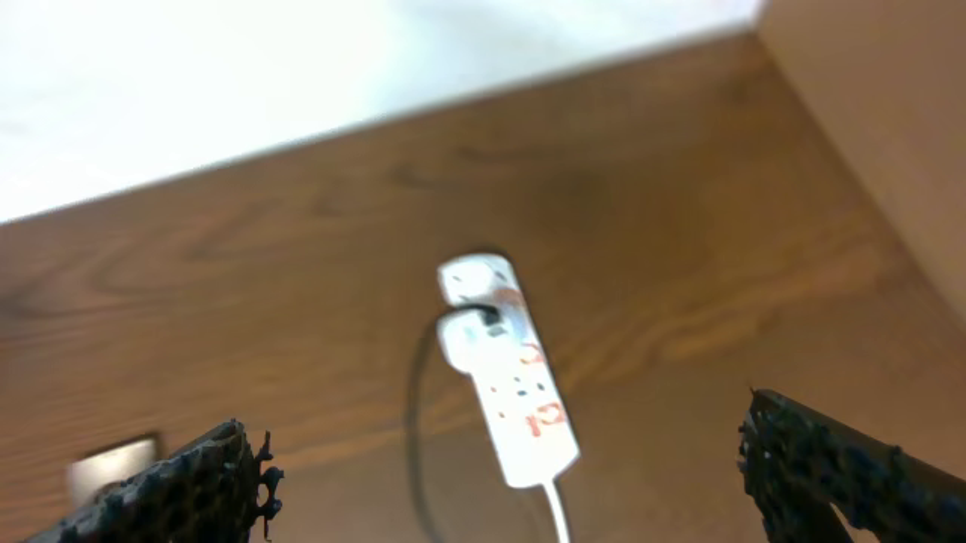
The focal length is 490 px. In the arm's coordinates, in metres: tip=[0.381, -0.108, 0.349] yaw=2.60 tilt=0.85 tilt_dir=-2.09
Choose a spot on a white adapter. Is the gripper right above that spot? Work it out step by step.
White adapter: at (491, 349)
Going straight down, the gripper lands at: (492, 480)
Error right in the picture: about 0.000 m
Error up in the picture: about 0.099 m
Picture right, in the arm's axes = (cos(yaw), sin(yaw)) = (cos(2.60), sin(2.60)) = (-0.857, 0.516)
Picture up, in the arm's axes = (-sin(yaw), cos(yaw)) = (-0.516, -0.857)
Move = error right * picture right + error up * picture up = 0.000 * (-0.857, 0.516) + 0.099 * (-0.516, -0.857) = (-0.051, -0.085) m
New position = tip + move = (0.381, -0.108) + (-0.051, -0.085) = (0.330, -0.193) m
Distance to move = sqrt((-0.051)^2 + (-0.085)^2) = 0.099 m
Lined up (within 0.02 m)? 0.099 >= 0.02, so no
